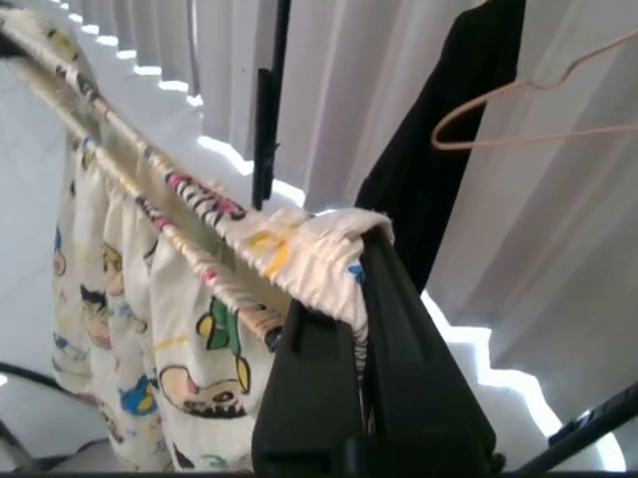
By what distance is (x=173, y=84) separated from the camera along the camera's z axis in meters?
1.940

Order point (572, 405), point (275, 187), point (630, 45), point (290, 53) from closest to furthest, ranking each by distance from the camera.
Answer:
point (630, 45), point (572, 405), point (290, 53), point (275, 187)

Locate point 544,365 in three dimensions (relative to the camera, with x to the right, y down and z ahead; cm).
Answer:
(58.0, 32.7, 111.0)

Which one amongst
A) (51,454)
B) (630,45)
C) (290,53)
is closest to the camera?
(630,45)

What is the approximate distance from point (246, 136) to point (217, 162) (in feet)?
0.513

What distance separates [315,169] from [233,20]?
0.554 metres

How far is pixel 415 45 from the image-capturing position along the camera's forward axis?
1.011m

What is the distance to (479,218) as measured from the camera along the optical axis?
1.094 m

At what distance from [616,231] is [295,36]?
97.3 cm

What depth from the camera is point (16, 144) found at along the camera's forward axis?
5.016 ft

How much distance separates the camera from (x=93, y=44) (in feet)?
6.898

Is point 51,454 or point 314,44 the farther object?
point 314,44

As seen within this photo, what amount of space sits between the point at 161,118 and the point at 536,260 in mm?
1506

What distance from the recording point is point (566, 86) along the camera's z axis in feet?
2.706

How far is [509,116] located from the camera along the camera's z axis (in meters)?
0.932

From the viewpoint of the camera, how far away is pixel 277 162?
5.134ft

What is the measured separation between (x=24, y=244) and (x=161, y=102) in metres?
0.884

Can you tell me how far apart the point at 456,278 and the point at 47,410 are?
108.2 cm

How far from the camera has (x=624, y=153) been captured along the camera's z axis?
2.622ft

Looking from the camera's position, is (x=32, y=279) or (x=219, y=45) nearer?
(x=32, y=279)

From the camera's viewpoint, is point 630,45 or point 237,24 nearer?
point 630,45

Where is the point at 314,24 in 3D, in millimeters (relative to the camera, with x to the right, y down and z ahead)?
(-14, -607, 1204)

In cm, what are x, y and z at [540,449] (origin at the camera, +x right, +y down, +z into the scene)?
(54.2, 51.7, 105.2)
